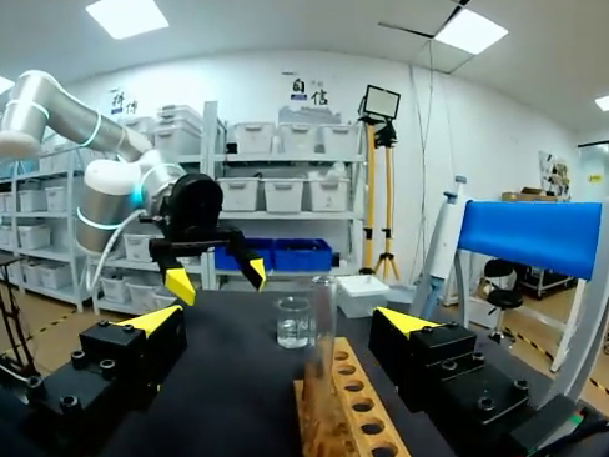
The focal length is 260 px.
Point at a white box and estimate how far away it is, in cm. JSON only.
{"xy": [283, 191], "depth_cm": 180.0}
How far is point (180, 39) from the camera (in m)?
2.04
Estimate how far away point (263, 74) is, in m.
2.37
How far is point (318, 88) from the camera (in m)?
2.38
